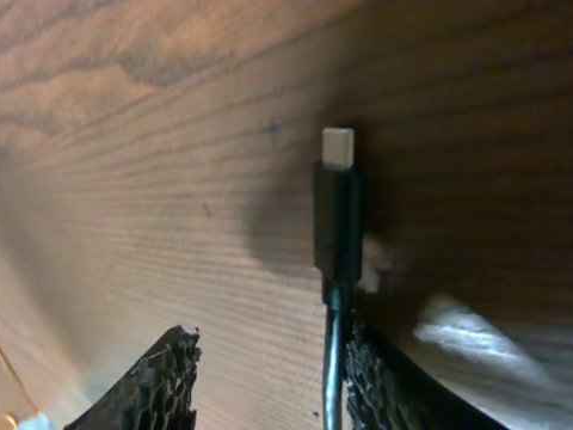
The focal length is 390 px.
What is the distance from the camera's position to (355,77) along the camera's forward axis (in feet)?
0.22

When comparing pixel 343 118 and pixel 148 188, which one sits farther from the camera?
pixel 148 188

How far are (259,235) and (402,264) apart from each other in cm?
3.7

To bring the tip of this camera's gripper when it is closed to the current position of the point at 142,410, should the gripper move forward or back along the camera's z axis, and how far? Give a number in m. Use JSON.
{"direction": "back", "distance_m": 0.030}

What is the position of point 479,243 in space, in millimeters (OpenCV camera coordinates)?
(32, 5, 66)

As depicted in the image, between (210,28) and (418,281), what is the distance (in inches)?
2.61

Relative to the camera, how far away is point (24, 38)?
0.13 m

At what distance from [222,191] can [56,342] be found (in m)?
0.31

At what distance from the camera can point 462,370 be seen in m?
0.08

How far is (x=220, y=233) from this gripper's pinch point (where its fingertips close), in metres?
0.03

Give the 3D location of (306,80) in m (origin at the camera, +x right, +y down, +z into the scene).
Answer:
(0.004, -0.025, 0.072)

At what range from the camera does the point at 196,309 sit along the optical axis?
13.6cm

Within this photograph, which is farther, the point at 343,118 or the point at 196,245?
the point at 196,245

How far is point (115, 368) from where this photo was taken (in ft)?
0.78

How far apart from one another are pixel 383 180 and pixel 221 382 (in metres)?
0.11

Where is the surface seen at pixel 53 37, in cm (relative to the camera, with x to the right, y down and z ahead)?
(-7.5, -5.7, 11.9)

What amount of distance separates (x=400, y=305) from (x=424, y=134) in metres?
0.04

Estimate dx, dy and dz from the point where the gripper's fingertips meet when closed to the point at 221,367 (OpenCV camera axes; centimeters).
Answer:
(-1.7, 2.3, 4.9)

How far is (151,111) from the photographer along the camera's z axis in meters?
0.10

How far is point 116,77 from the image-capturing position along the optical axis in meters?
0.11

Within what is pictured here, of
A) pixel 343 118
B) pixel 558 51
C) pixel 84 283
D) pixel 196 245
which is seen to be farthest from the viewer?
pixel 84 283

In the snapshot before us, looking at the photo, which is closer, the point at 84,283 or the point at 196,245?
the point at 196,245

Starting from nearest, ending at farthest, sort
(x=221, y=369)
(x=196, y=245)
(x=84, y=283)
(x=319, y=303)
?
(x=319, y=303) → (x=196, y=245) → (x=221, y=369) → (x=84, y=283)

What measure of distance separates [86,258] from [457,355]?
6.72 inches

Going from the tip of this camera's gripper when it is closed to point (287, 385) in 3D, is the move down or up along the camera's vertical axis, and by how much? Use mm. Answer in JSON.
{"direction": "down", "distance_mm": 19}

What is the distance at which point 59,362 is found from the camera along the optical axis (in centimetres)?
35.5

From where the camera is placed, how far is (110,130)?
0.12 meters
